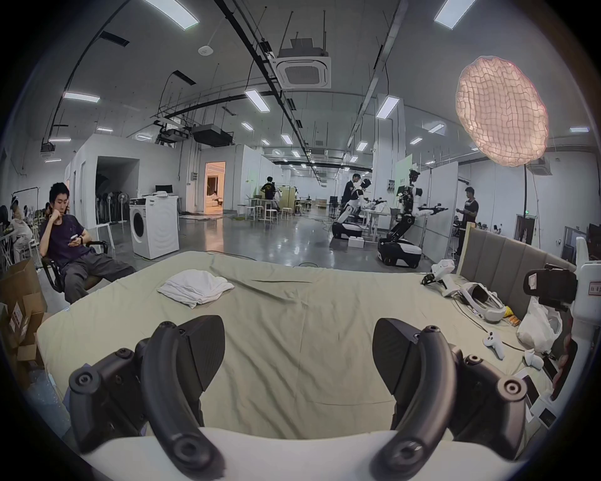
Measure the surface at x=390, y=161 to the surface at x=292, y=192, straight line. Tell me briefly.
My estimate is 379 centimeters.
Along the viewing direction, how far away is the surface at x=187, y=158? Tell me briefly.
Somewhere near 568 centimeters.
how far is it the surface at x=187, y=158 to the surface at x=357, y=188
Tell me briefly.
They're about 646 centimeters apart.
Of the surface at x=357, y=188 and the surface at x=228, y=206, which is a longer way from the camera? Tell me briefly.
The surface at x=228, y=206 is farther.
